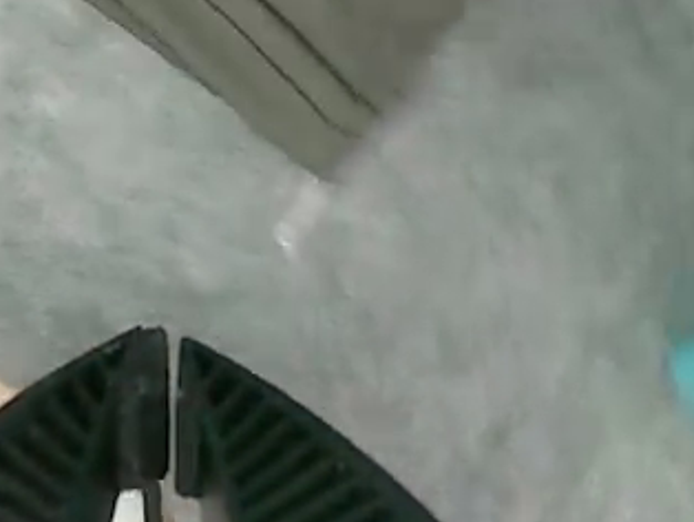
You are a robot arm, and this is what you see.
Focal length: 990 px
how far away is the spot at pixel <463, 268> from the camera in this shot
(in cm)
22.3
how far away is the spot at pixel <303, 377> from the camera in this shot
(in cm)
23.1
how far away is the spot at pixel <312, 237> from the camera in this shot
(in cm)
21.6
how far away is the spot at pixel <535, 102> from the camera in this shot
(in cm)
20.7
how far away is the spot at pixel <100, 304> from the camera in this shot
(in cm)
21.8
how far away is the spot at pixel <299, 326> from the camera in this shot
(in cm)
22.5
